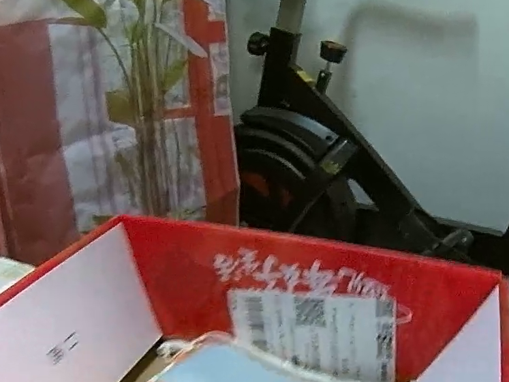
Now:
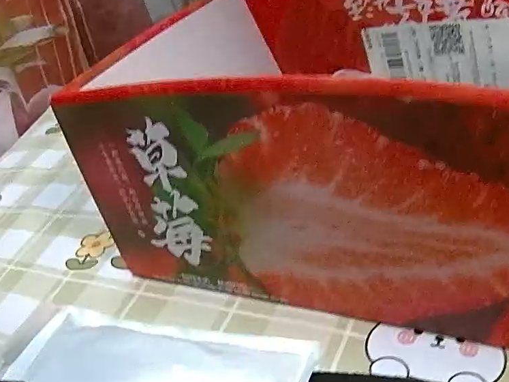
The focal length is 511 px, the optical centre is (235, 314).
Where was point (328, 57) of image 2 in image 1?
[196, 311]
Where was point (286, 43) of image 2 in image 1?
[159, 290]
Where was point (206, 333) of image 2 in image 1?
out of view
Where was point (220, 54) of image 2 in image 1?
[85, 304]
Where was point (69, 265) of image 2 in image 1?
out of view
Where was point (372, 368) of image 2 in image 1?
out of view
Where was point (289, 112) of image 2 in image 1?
out of view
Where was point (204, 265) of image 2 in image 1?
out of view
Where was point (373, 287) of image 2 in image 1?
out of view
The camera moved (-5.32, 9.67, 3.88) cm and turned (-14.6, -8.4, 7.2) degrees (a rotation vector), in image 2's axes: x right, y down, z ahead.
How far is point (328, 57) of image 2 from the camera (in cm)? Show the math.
In image 1: (196, 311)
Lens distortion: too large to triangulate
Depth by eye ≈ 36.9 cm
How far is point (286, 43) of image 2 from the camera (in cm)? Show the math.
In image 1: (159, 290)
Lens distortion: too large to triangulate
Depth by eye ≈ 37.5 cm
